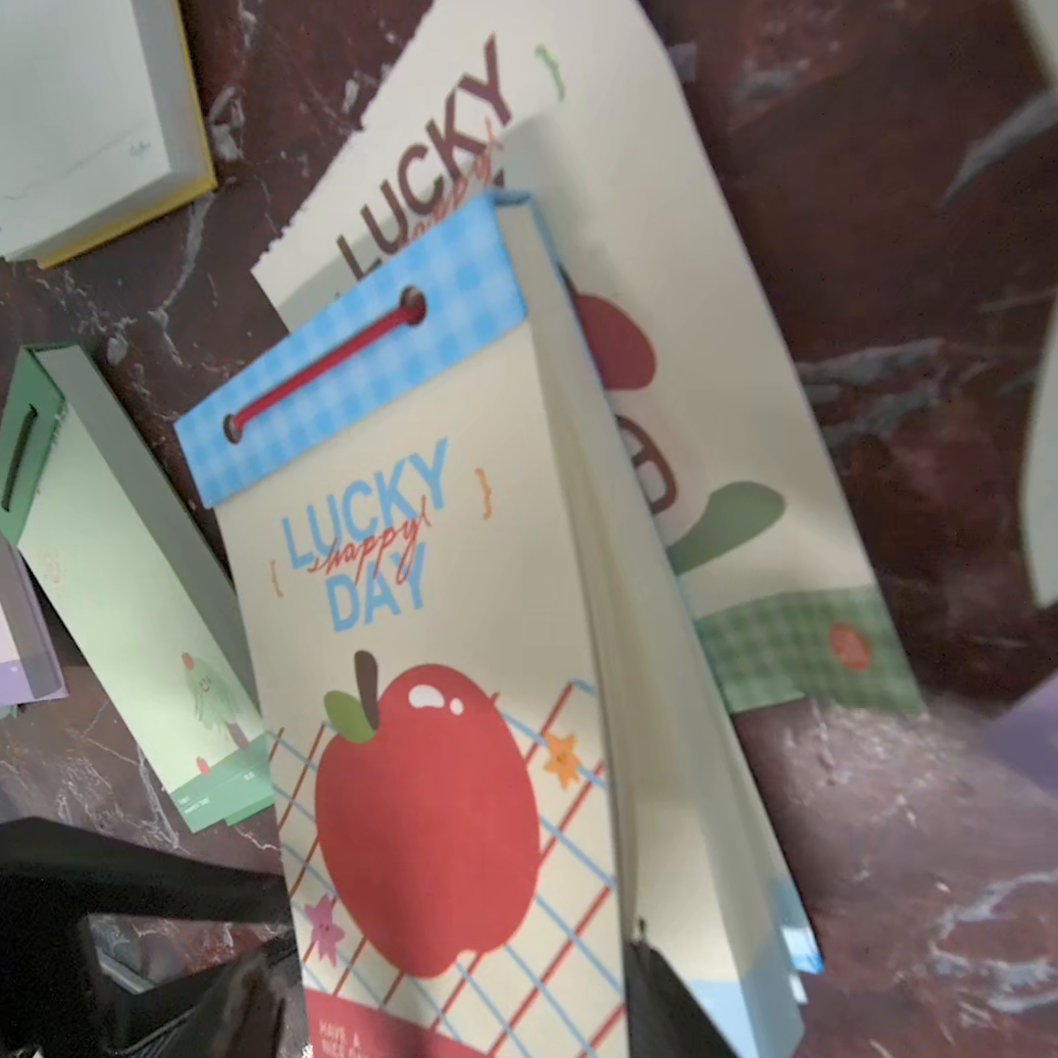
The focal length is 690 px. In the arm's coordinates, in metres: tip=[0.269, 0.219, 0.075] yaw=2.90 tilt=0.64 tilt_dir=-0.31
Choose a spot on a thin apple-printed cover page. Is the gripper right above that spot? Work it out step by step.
Thin apple-printed cover page: pixel (529, 94)
Spot straight below the gripper: (515, 893)
Error right in the picture: about -0.028 m, ignoring height (the point only appears right of the landing spot because of the viewpoint)
Error up in the picture: about 0.109 m
Picture right, in the arm's axes = (cos(yaw), sin(yaw)) = (cos(2.90), sin(2.90)) = (-0.971, 0.239)
Picture up, in the arm's axes = (-sin(yaw), cos(yaw)) = (-0.239, -0.971)
Move = error right * picture right + error up * picture up = -0.028 * (-0.971, 0.239) + 0.109 * (-0.239, -0.971) = (0.001, -0.113) m
Goal = tip + move = (0.269, 0.219) + (0.001, -0.113) = (0.270, 0.106) m
Distance to move = sqrt(0.001^2 + (-0.113)^2) = 0.113 m
Lined up (within 0.02 m)? 0.113 >= 0.02, so no
